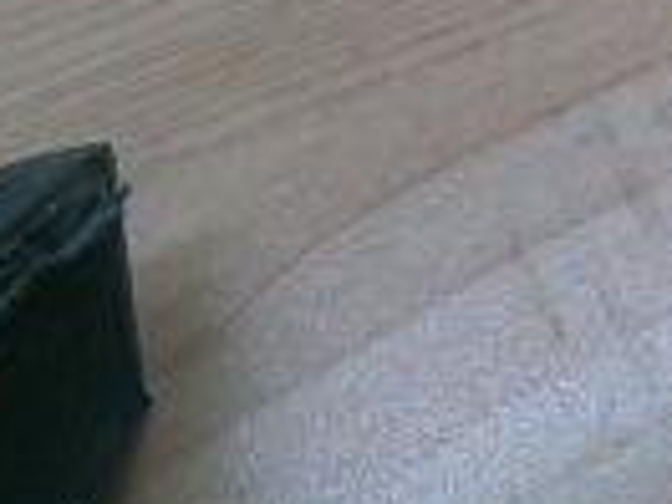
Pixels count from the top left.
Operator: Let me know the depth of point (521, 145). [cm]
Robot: 10.7cm
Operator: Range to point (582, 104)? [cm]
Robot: 10.8cm
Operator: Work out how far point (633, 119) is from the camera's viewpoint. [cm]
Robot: 10.6cm
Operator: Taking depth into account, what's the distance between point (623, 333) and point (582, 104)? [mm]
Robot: 24mm
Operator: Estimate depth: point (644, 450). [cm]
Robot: 9.5cm
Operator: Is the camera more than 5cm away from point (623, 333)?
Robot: Yes
